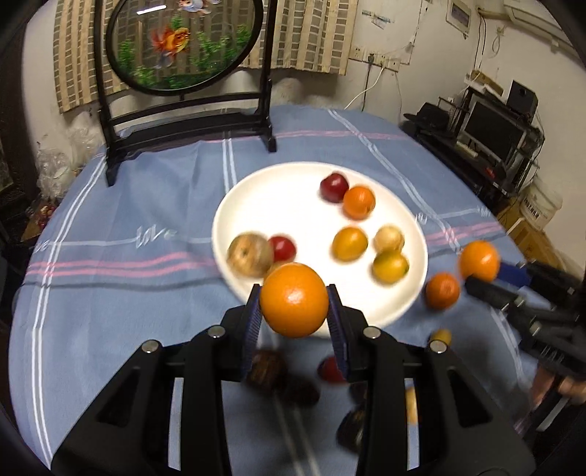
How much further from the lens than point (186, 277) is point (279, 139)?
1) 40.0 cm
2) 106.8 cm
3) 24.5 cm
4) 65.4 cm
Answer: 3)
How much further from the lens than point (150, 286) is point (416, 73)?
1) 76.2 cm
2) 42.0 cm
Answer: 1)
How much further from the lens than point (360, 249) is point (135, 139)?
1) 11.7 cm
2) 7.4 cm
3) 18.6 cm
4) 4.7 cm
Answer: 1)
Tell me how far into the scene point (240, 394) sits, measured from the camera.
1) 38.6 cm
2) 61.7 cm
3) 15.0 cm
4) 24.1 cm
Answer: 3)
